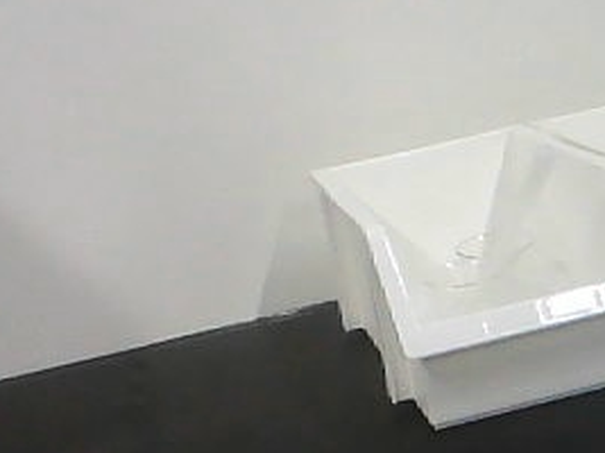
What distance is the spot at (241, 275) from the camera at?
Estimated at 84 cm.
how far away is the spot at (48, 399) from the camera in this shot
It's about 76 cm away.
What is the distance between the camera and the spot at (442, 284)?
The camera is 77 cm from the spot at (442, 284).
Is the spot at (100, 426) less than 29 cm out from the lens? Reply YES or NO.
NO
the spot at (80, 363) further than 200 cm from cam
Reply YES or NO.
NO
